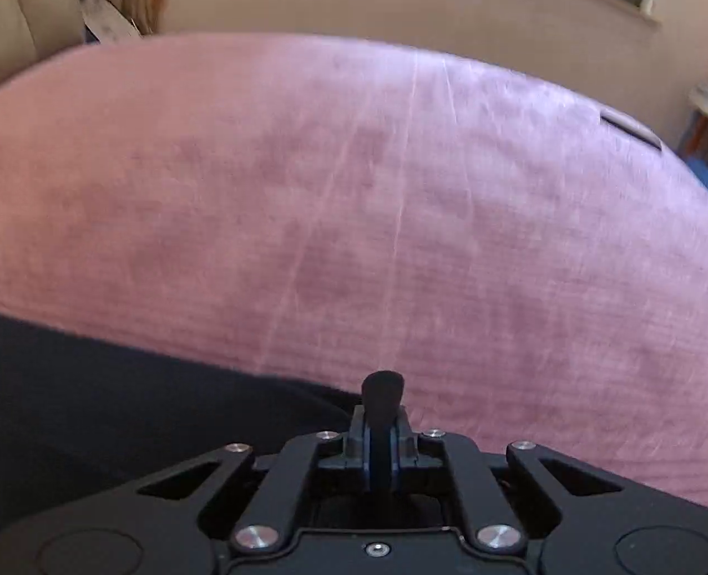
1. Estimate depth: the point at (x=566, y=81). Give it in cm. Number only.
145.8
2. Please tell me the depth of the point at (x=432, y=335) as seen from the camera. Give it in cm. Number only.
26.5
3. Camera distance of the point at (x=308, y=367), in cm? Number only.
23.5
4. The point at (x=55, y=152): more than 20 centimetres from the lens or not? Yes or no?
yes
